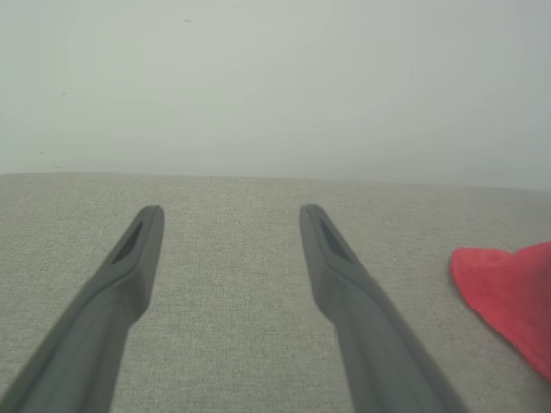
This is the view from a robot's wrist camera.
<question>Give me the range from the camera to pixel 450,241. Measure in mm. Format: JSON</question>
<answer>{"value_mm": 341}</answer>
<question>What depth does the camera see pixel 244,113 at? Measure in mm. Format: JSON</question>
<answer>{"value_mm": 571}</answer>
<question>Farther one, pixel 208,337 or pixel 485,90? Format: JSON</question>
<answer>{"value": "pixel 485,90"}</answer>
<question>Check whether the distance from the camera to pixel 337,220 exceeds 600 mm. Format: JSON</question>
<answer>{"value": false}</answer>
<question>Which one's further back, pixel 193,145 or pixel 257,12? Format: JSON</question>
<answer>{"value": "pixel 193,145"}</answer>
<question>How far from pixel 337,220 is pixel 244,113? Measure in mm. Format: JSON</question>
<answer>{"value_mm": 296}</answer>
